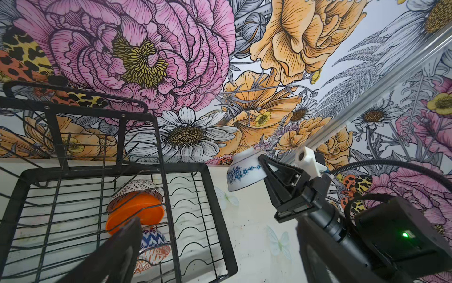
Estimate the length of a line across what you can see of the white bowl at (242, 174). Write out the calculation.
Actual size ≈ 6.3 cm
Opposite edges: (239, 152), (253, 183)
Size in pixels = √((253 - 239)² + (183 - 152)²) = 34 px
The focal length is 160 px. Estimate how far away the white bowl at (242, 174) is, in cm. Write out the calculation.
Depth = focal length × actual size / size in pixels = 160 × 6.3 / 34 = 29.6 cm
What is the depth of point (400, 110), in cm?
51.7
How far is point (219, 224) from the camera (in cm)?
44.7
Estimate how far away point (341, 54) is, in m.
0.423
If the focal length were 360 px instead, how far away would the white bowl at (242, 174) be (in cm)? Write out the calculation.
Depth = focal length × actual size / size in pixels = 360 × 6.3 / 34 = 66.7 cm
